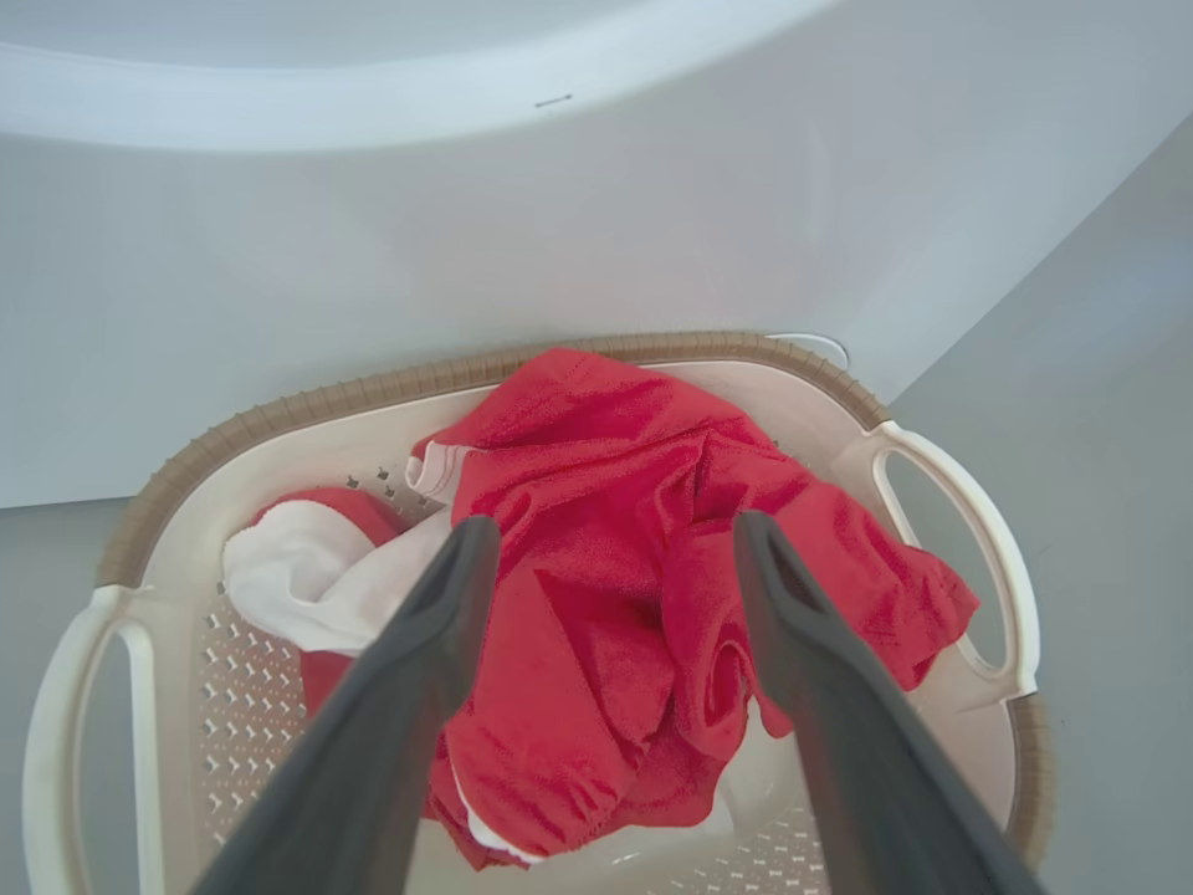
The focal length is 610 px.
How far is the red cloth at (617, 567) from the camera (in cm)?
21.5
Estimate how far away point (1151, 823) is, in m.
0.329
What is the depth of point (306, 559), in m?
0.212
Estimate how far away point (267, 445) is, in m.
0.212
